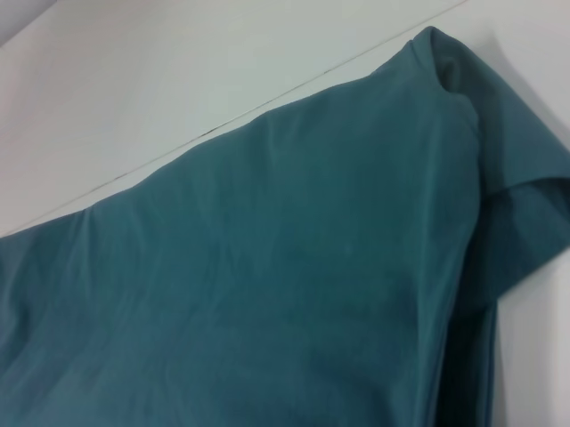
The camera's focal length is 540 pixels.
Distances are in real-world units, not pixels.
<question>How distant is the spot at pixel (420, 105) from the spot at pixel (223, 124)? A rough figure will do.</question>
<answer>About 0.20 m</answer>
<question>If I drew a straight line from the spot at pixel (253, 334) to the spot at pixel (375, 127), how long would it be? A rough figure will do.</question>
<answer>About 0.13 m</answer>
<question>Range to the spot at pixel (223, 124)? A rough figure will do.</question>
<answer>About 0.44 m</answer>
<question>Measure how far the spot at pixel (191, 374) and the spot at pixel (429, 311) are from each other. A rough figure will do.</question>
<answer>About 0.14 m</answer>
